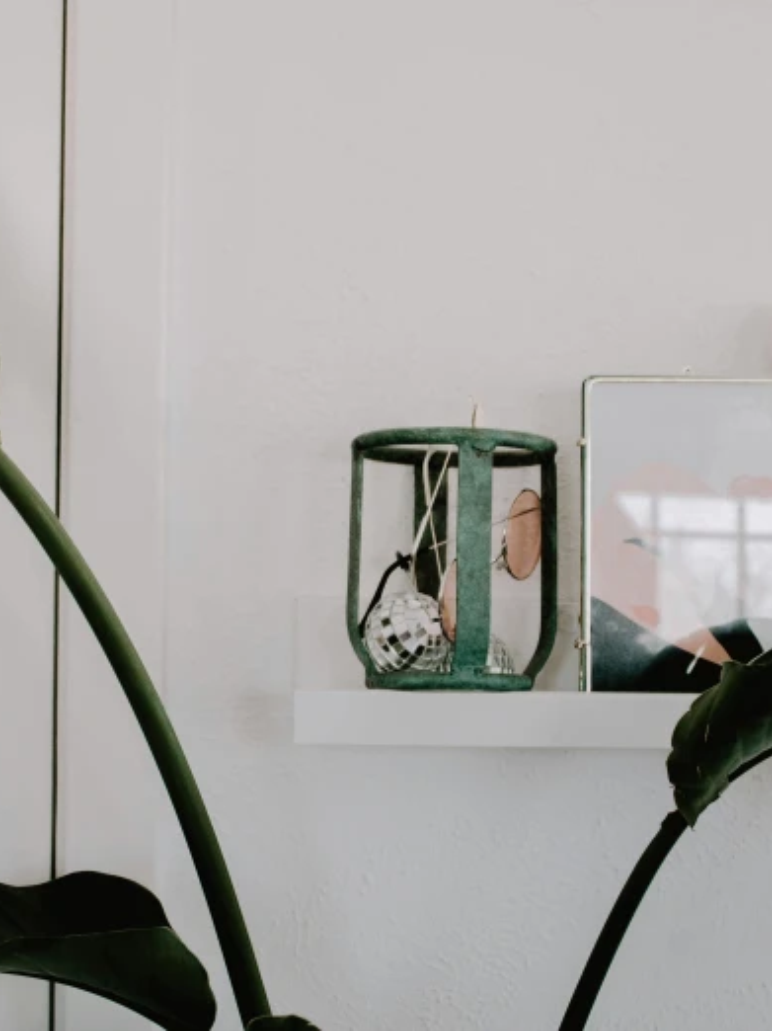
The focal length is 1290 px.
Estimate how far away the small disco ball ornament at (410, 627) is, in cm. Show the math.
Edge pixels: (362, 639), (447, 640)
Actual size ≈ 5.8 cm
Size in the image = √((447 − 362)² + (640 − 639)²) = 85 px
Depth = focal length × actual size / size in the image = 1290 × 5.8 / 85 = 88.0 cm
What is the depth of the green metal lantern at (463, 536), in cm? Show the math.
Edge pixels: (452, 426), (452, 690)
Actual size ≈ 18.2 cm
Size in the image = 690 − 426 = 264 px
Depth = focal length × actual size / size in the image = 1290 × 18.2 / 264 = 88.9 cm
